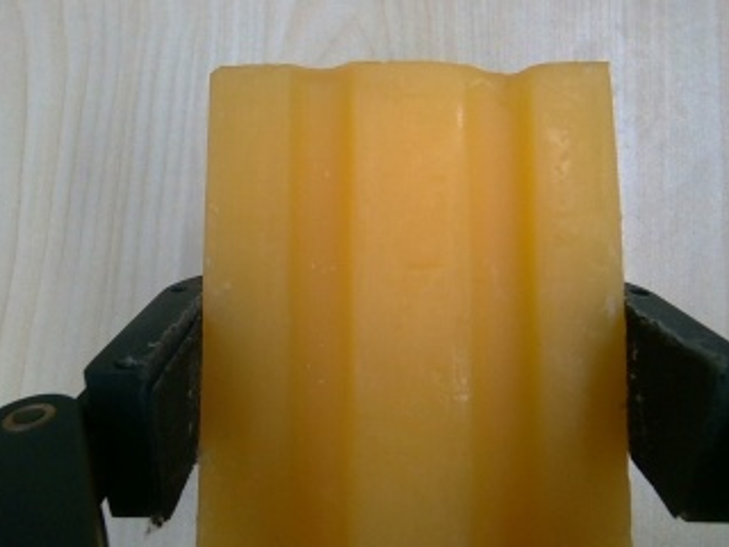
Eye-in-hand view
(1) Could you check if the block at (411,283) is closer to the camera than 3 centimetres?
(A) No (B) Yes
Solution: A
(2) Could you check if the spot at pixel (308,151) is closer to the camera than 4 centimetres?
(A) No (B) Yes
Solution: A
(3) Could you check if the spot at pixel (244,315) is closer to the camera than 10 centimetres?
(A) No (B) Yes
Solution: B
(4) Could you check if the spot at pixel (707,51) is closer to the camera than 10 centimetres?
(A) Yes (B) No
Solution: B
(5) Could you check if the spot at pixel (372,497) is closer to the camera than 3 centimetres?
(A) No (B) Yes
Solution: A
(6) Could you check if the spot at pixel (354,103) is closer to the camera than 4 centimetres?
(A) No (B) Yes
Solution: A
